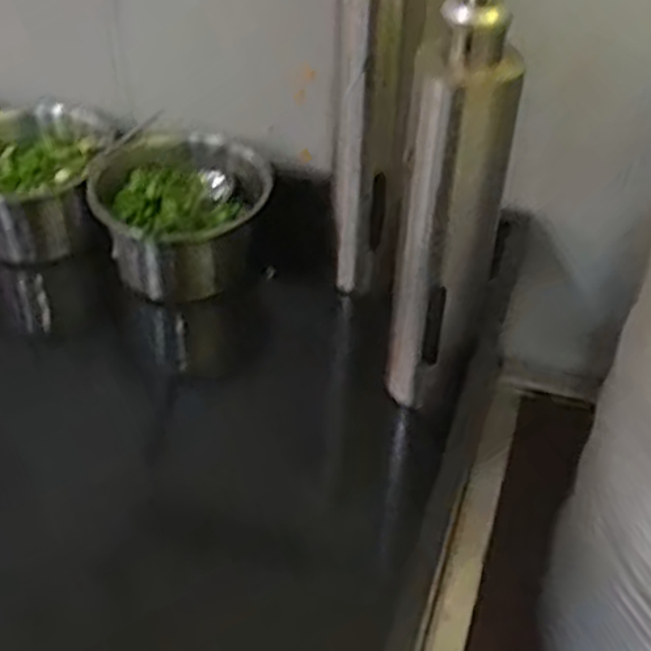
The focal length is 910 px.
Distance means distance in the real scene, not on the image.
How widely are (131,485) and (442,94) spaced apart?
0.794m

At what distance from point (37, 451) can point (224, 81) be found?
48.5 centimetres

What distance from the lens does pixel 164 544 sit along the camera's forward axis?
1.140 meters

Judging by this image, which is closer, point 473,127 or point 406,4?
point 473,127

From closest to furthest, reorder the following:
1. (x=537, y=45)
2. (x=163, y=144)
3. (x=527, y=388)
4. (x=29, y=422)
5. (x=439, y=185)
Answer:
1. (x=439, y=185)
2. (x=537, y=45)
3. (x=163, y=144)
4. (x=527, y=388)
5. (x=29, y=422)

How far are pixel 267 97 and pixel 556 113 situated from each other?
1.309 feet

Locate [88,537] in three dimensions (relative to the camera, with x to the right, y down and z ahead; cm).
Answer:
(-29.9, 26.7, 114.2)

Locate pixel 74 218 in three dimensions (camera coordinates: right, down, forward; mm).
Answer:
(-194, -83, 688)

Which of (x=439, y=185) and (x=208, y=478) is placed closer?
(x=439, y=185)

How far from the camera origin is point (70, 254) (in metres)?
0.726

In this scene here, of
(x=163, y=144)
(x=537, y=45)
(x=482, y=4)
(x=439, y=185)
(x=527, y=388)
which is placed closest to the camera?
(x=482, y=4)

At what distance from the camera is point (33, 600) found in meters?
1.126

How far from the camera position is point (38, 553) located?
1.130 metres

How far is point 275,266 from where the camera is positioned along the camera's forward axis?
28.44 inches

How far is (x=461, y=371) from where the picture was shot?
0.795 m

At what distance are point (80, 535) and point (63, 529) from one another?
22 millimetres

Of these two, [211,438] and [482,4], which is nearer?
[482,4]

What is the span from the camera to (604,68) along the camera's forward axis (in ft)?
2.051

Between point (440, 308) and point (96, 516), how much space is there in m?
0.736

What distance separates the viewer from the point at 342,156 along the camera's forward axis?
0.644m

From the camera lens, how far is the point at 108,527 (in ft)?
3.762

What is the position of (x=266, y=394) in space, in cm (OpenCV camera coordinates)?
(-7.0, 8.3, 108.8)

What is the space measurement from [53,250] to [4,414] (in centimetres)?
35.5
